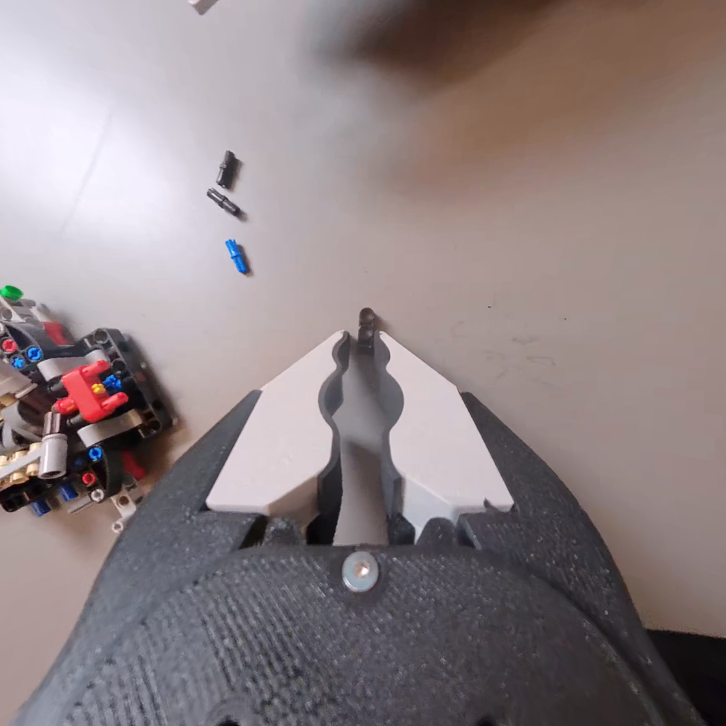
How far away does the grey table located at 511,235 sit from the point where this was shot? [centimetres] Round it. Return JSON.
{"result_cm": 16}
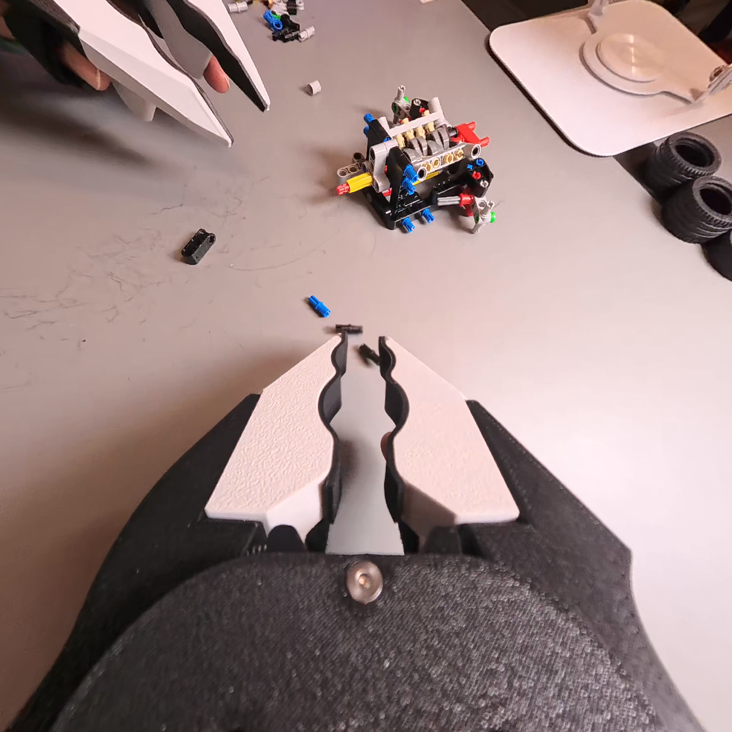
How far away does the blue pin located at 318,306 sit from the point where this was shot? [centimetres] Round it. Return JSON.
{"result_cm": 18}
